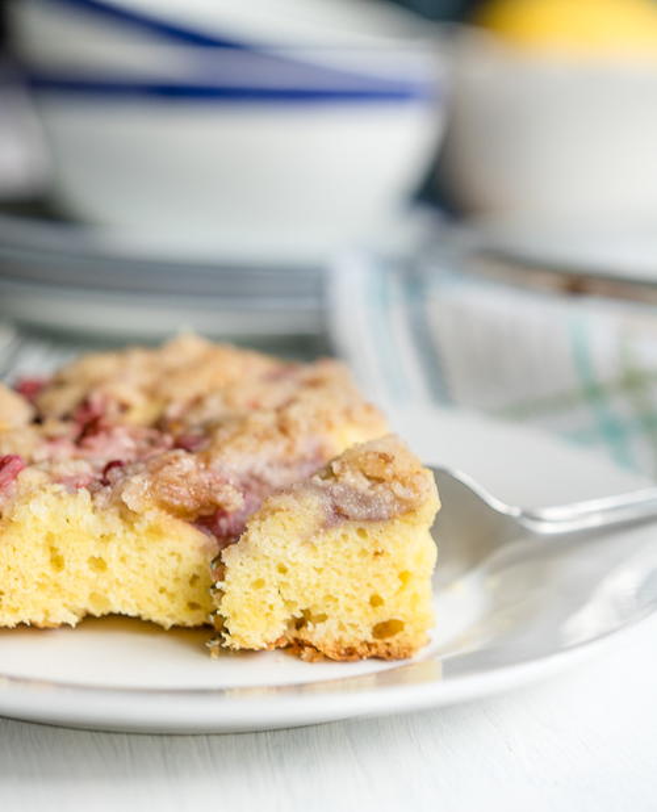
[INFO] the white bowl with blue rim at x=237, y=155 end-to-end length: 12.7 cm.
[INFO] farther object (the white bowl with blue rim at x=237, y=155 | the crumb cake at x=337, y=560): The white bowl with blue rim.
